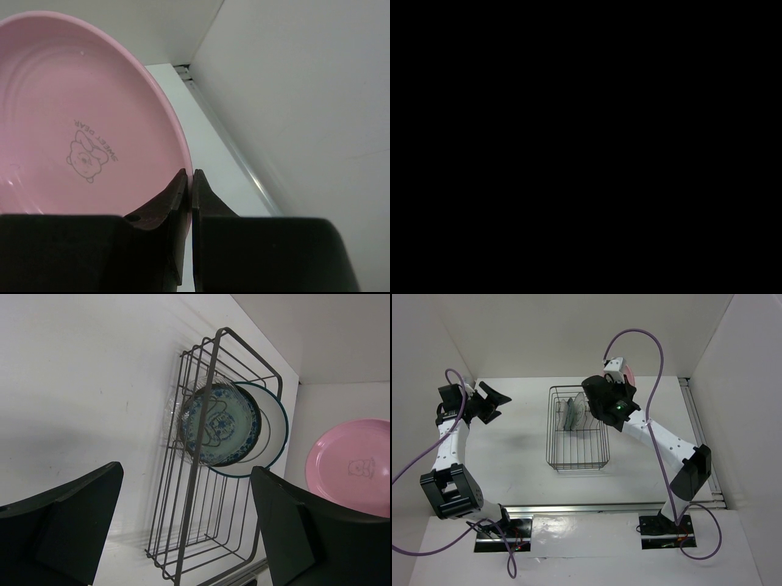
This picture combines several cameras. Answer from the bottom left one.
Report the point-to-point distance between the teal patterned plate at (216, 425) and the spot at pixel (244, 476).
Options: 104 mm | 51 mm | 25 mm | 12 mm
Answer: 104 mm
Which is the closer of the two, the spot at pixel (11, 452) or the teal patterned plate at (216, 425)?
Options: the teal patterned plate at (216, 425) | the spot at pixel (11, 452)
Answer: the spot at pixel (11, 452)
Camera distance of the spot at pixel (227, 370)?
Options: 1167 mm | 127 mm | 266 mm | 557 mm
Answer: 557 mm
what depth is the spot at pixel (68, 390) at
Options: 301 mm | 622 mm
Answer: 301 mm
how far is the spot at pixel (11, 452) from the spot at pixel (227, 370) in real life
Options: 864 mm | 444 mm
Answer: 444 mm
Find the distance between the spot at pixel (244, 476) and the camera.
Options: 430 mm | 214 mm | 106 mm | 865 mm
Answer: 430 mm
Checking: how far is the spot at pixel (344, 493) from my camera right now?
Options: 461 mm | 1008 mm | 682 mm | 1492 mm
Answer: 461 mm
